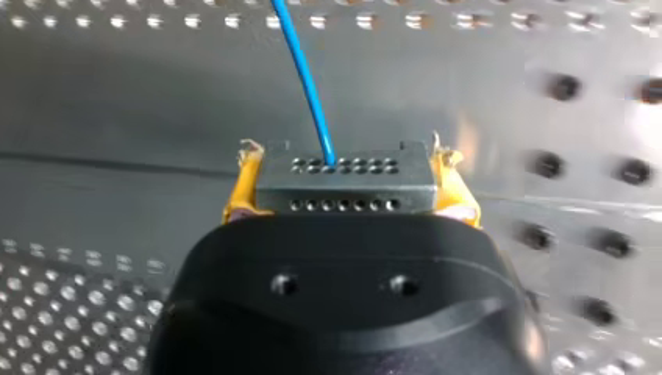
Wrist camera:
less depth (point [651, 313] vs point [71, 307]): Point [651, 313].
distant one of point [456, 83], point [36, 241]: Point [36, 241].
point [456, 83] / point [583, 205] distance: 7.0 centimetres.
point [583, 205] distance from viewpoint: 18.8 centimetres.
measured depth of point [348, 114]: 20.4 centimetres.
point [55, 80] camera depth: 24.0 centimetres.
